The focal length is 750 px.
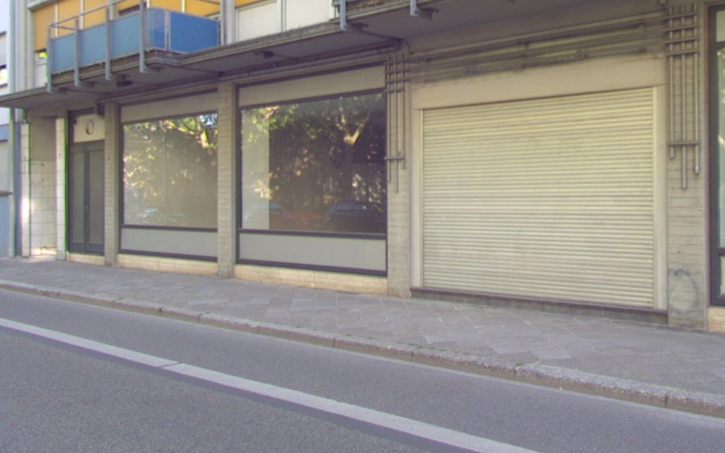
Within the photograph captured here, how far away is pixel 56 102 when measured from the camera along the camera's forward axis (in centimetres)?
1660

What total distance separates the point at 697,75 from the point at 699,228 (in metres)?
1.56

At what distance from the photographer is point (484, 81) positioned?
9596mm

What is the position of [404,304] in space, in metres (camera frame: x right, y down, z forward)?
(0.57, 1.02, 10.11)

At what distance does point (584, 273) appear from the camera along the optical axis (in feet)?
28.8

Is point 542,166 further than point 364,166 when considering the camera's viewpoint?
No

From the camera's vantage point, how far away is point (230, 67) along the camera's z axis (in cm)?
1246

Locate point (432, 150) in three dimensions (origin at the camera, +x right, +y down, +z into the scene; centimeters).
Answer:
(96, -102, 1025)

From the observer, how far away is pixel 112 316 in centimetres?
1057

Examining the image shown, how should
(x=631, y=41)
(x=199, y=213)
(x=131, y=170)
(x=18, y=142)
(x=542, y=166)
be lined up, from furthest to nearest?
(x=18, y=142)
(x=199, y=213)
(x=131, y=170)
(x=542, y=166)
(x=631, y=41)

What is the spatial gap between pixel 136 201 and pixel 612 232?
1090 centimetres

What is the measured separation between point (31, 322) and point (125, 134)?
678cm

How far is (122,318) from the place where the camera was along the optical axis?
34.7 feet

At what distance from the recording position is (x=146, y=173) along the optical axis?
16.4 meters

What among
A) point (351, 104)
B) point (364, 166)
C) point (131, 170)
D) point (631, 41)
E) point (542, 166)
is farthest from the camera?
point (364, 166)

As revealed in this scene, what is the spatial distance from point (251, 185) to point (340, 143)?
25.4 ft

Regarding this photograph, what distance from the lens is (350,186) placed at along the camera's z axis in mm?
21131

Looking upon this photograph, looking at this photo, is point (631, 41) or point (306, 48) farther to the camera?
point (306, 48)

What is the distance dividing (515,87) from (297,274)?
477 centimetres

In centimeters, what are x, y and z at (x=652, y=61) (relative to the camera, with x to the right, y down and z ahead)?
(321, -177, 812)

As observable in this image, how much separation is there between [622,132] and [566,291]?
6.43 feet

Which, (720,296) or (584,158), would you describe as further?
(584,158)

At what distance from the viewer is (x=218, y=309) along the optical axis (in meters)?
10.3
